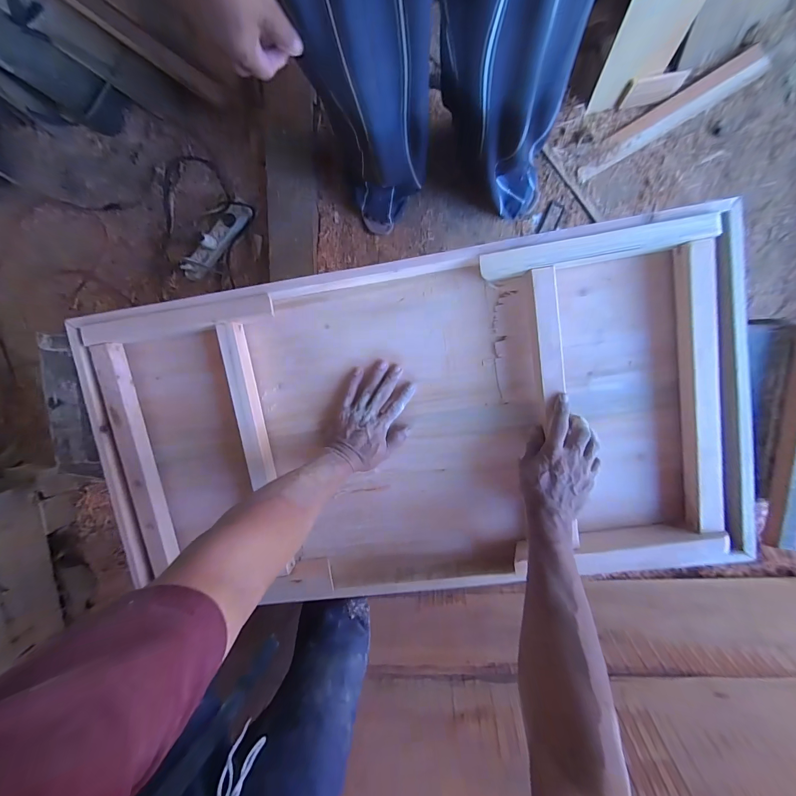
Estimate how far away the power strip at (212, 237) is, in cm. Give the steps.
Endpoints: (245, 203), (187, 279)
Actual size ≈ 26.6 cm
Apparent size = sqrt((245 - 187)^2 + (279 - 203)^2) = 96 px
Focal length ≈ 340 px
Depth = focal length * actual size / apparent size = 340 * 26.6 / 96 = 94.2 cm
